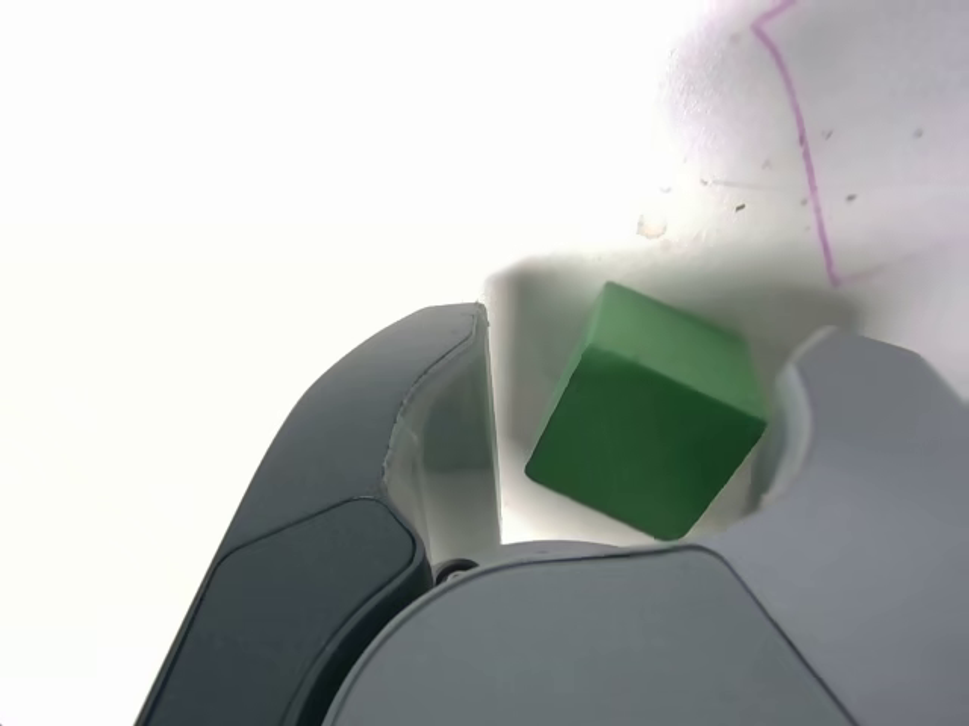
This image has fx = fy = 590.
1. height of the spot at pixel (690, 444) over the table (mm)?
39 mm
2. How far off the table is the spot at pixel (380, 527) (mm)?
95 mm
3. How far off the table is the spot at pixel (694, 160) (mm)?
0 mm
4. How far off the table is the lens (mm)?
144 mm
